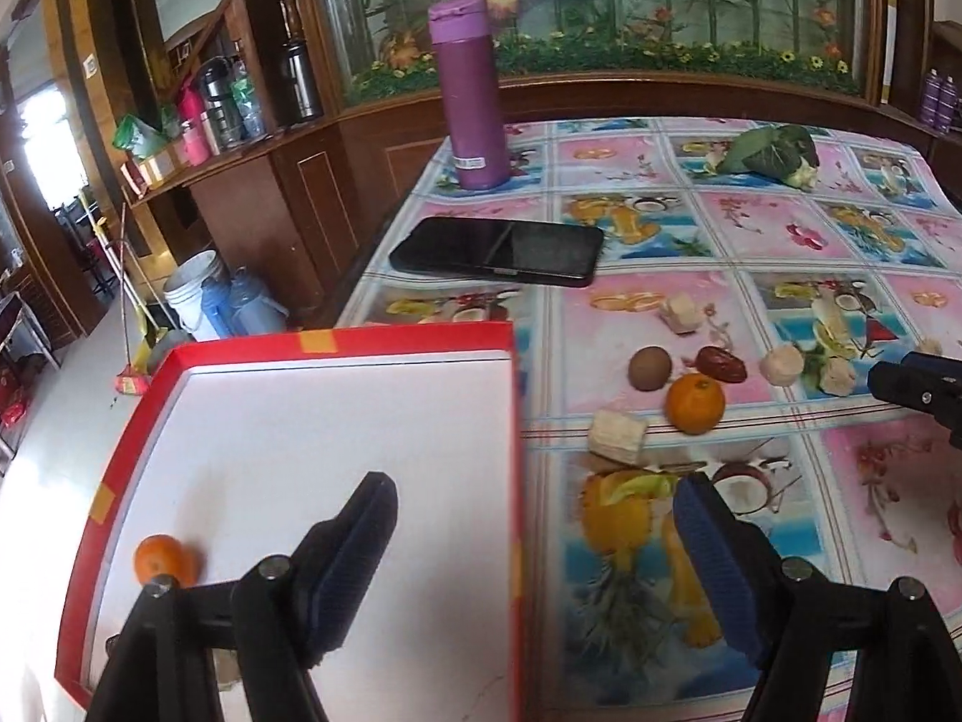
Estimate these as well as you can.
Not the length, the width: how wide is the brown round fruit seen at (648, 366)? 26 mm
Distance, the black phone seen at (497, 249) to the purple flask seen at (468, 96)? 196 mm
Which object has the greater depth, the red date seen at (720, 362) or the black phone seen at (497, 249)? the black phone
